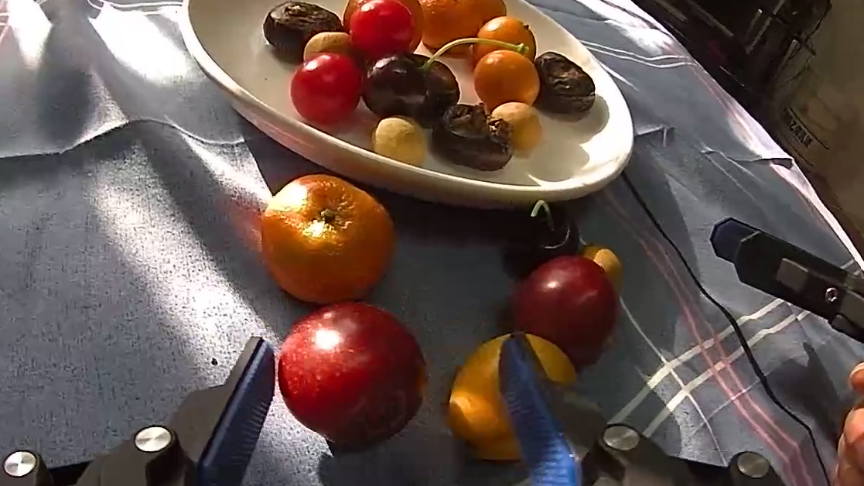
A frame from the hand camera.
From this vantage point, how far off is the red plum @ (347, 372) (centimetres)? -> I'd say 10.9 centimetres.
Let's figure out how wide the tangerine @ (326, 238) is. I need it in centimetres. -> Close to 4.3 centimetres.
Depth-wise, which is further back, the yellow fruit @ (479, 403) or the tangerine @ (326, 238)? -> The tangerine is further away.
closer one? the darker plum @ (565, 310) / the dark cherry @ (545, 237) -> the darker plum
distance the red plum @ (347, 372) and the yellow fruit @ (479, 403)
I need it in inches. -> I'd say 1.5 inches.
